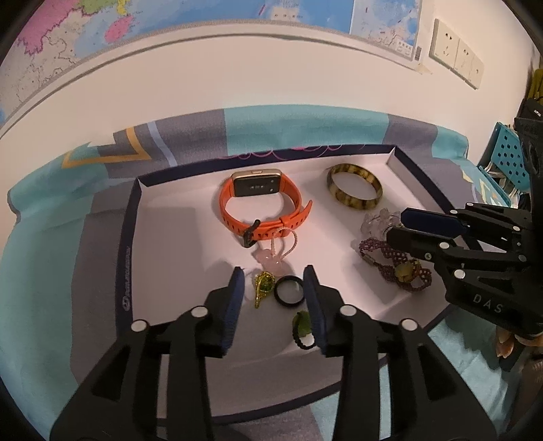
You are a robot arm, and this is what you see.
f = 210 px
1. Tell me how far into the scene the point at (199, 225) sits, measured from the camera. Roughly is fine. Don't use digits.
Sixteen centimetres.
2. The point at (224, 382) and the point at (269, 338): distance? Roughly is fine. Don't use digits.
Four centimetres.
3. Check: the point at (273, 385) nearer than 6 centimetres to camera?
No.
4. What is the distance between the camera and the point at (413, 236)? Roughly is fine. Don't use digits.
Twelve centimetres.
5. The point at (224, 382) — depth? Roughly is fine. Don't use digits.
Nine centimetres.
